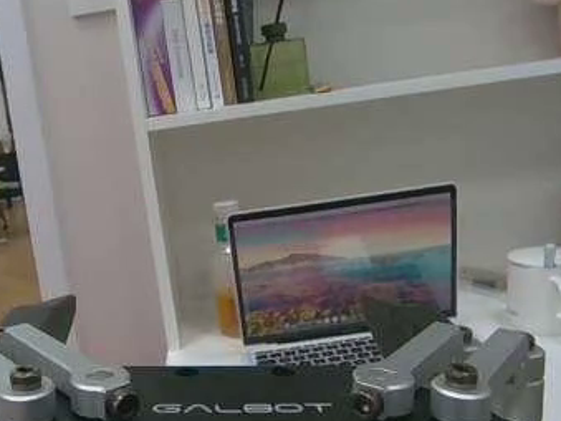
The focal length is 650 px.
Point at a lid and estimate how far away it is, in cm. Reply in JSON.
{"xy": [525, 257], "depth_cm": 85.6}
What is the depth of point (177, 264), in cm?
117.7
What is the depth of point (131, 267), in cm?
120.2
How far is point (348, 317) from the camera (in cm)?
89.2
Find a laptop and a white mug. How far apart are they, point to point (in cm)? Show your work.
Laptop: pixel (308, 259), depth ≈ 86.1 cm
White mug: pixel (546, 300), depth ≈ 81.8 cm
Offset across the image ≈ 29.8 cm
Depth offset = 86.1 - 81.8 = 4.3 cm
Straight-line distance = √(offset across the image² + depth offset²) = √(29.8² + 4.3²) = 30.1 cm
